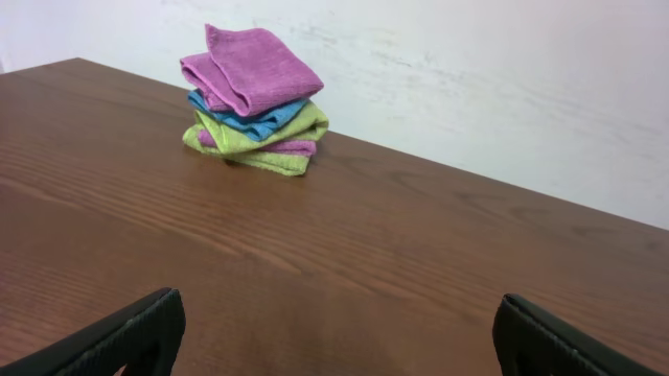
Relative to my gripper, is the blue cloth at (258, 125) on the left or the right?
Left
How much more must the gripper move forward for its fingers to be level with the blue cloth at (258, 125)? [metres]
Approximately 0.337 metres
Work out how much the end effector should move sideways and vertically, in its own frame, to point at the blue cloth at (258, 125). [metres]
Left 0.097 metres, down 0.042 metres
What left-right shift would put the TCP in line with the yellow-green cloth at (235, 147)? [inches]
Left 4.9 inches
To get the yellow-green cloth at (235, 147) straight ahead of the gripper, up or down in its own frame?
Down
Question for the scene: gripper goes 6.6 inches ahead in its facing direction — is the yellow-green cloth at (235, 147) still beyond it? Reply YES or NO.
YES
